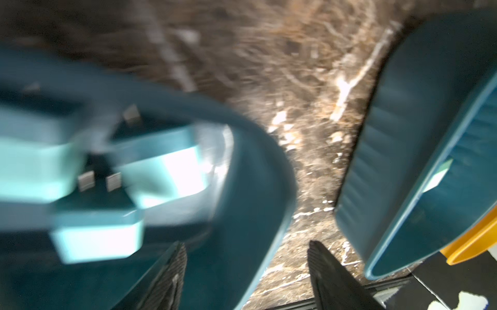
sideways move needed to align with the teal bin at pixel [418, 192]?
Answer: Roughly 114 mm to the right.
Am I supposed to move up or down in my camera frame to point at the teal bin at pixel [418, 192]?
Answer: Shift up.
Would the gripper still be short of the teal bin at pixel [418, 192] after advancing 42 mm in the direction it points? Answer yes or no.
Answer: No.
